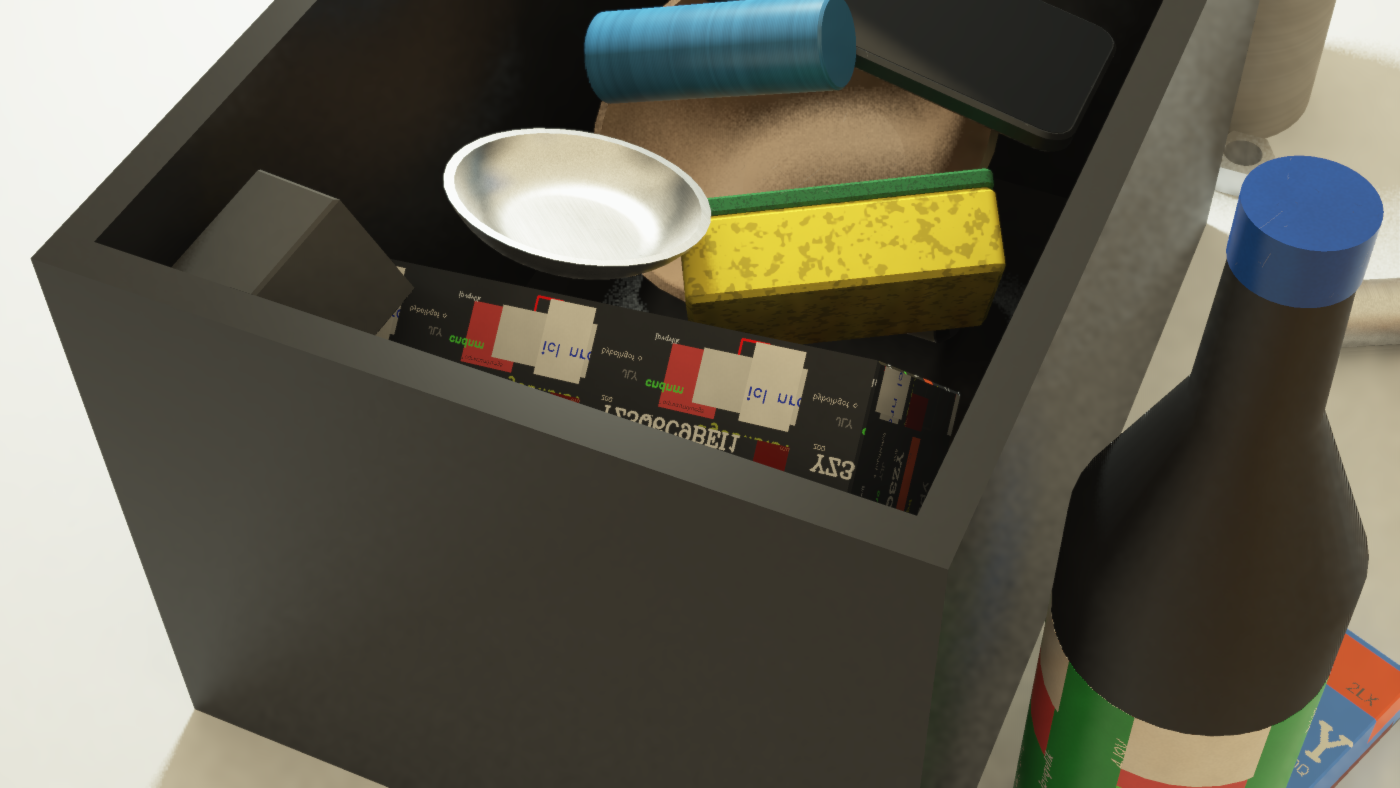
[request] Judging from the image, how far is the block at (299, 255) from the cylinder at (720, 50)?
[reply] approx. 18 cm
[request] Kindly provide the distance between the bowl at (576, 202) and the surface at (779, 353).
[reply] approx. 12 cm
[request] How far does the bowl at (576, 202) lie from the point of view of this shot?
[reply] approx. 65 cm
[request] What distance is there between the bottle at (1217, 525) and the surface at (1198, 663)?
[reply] approx. 4 cm
